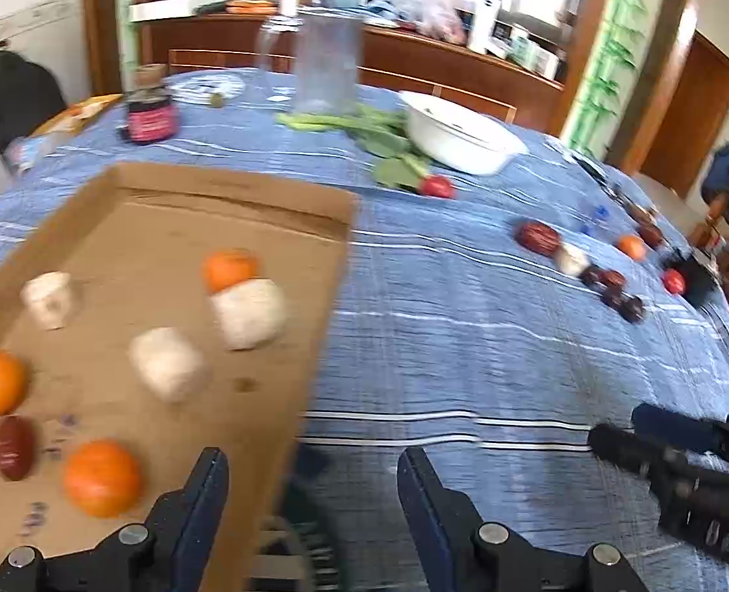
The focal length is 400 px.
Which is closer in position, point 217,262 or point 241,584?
point 241,584

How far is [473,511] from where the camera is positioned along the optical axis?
0.268 feet

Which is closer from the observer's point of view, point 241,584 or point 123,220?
point 241,584

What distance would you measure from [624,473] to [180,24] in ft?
4.329

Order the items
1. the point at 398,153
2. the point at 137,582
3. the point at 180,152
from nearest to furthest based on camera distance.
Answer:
the point at 137,582 < the point at 180,152 < the point at 398,153

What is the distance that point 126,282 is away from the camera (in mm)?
224

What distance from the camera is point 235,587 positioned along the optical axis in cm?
12.2

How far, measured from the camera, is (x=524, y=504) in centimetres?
17.5

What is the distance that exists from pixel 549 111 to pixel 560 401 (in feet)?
3.102

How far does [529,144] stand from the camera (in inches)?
22.37

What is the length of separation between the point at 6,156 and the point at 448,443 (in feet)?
3.692

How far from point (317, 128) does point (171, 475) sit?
398 mm

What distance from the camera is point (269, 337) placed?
203 millimetres

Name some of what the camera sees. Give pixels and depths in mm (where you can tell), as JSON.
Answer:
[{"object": "dark red date", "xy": [13, 448], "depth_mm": 118}, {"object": "dark jar", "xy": [149, 116], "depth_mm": 351}, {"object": "clear jug", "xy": [326, 65]}, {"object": "shallow cardboard tray", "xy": [310, 330], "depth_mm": 226}]

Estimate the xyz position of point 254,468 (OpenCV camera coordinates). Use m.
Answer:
(-0.048, 0.077, 0.162)

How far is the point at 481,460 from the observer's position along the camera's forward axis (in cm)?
18.9

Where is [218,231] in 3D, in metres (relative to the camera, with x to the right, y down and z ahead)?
(-0.105, -0.049, 0.275)

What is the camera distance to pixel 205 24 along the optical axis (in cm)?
86.3
